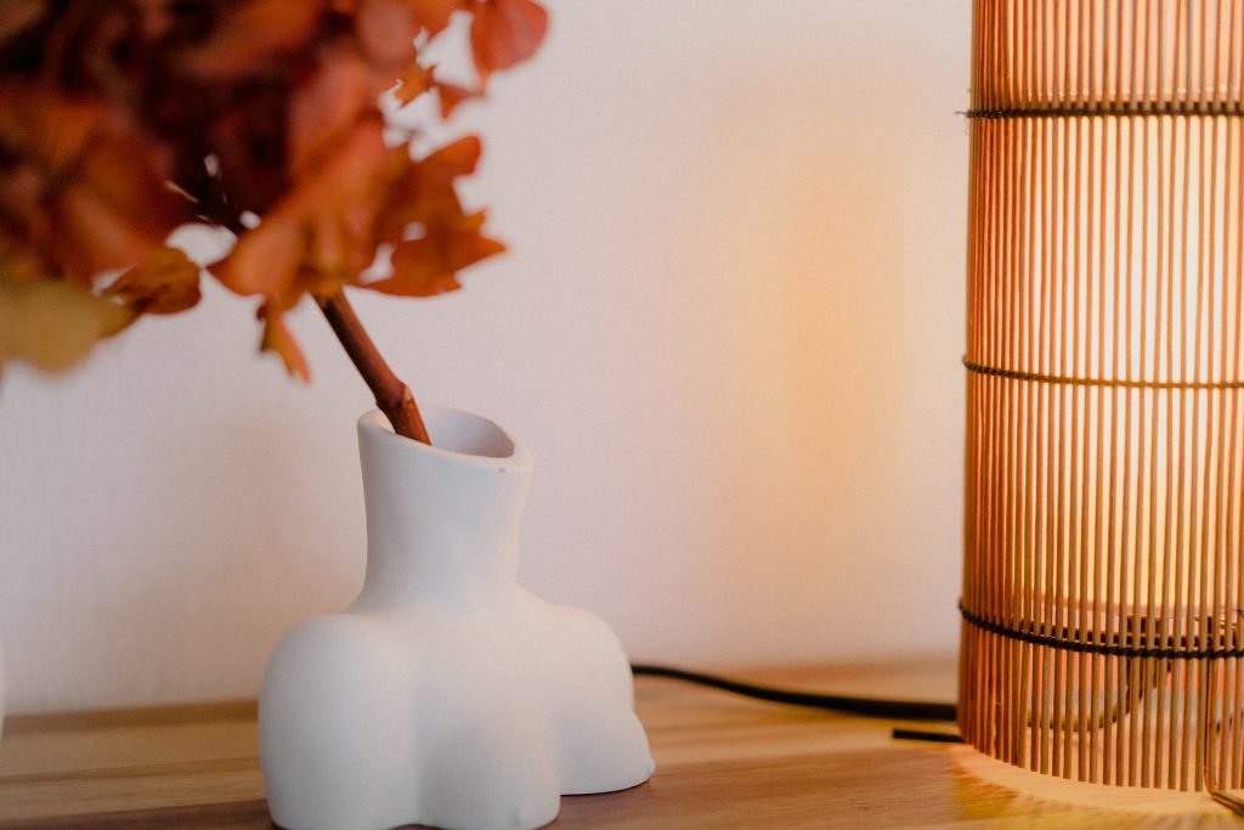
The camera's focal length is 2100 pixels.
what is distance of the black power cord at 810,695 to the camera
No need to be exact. In camera coordinates, the black power cord at 810,695 has a depth of 105 centimetres.
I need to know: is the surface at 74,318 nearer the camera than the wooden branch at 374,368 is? yes
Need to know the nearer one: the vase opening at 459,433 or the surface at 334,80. Of the surface at 334,80 and the vase opening at 459,433, the one nearer the lens is the surface at 334,80.
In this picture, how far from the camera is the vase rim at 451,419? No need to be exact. Along the camera's viewing axis, the vase rim at 451,419 is 92 centimetres out.
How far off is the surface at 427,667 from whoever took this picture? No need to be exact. The camera is separated from the surface at 427,667 by 85 centimetres.
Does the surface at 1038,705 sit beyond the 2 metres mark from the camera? no
